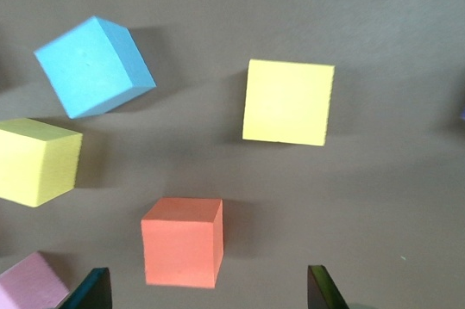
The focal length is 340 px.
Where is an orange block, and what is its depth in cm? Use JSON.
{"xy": [182, 242], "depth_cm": 27.7}
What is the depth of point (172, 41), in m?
0.309
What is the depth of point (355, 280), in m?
0.333
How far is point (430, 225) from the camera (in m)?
0.316
